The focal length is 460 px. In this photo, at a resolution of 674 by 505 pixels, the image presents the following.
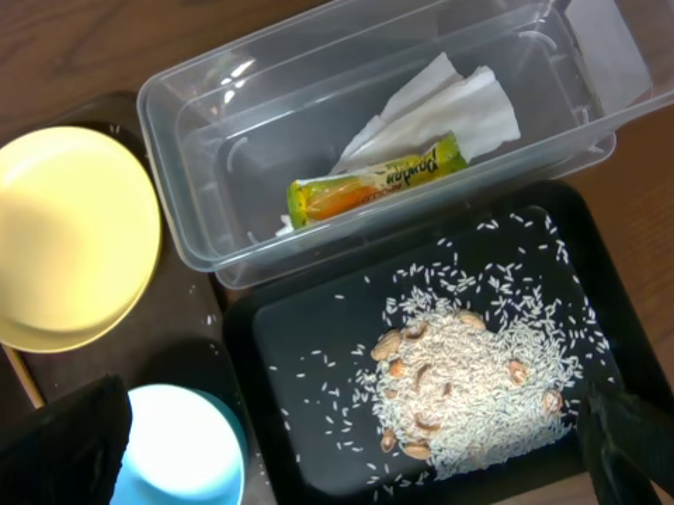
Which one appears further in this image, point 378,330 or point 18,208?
point 18,208

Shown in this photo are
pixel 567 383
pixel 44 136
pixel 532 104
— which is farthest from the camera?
pixel 44 136

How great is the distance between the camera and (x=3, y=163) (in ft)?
1.29

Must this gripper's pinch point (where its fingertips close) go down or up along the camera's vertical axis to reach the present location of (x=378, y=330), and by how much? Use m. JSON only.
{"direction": "down", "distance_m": 0.025}

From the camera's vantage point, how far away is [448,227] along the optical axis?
0.34m

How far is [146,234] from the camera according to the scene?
0.38 meters

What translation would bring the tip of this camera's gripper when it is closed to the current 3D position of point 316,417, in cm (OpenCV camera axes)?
(-1.7, 9.0, 25.0)

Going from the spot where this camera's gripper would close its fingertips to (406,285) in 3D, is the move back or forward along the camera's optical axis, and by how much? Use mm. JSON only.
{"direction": "forward", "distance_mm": 251}

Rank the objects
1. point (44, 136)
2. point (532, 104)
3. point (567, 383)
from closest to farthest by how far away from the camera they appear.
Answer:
point (567, 383) < point (532, 104) < point (44, 136)

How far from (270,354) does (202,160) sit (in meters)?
0.16

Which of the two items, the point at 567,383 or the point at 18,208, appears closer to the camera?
the point at 567,383

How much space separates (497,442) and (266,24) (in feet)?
1.26

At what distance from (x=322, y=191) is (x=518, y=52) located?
0.645ft

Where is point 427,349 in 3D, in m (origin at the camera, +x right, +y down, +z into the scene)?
(0.068, 0.072, 0.337)

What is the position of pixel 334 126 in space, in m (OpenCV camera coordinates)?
(-0.001, -0.102, 0.370)

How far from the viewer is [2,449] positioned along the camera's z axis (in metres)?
0.07

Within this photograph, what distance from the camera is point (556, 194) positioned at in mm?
333

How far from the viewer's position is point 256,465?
0.34 metres

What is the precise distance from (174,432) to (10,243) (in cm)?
21.7

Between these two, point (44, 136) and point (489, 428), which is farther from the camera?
point (44, 136)

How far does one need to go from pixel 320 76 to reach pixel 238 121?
76 mm

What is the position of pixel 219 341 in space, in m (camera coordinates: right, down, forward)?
(-0.092, 0.071, 0.364)

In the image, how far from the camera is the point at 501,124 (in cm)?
32.9

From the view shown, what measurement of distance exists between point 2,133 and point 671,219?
562 millimetres

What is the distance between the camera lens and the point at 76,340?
1.208 feet

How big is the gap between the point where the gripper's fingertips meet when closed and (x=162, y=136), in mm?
257

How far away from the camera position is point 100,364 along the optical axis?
0.37m
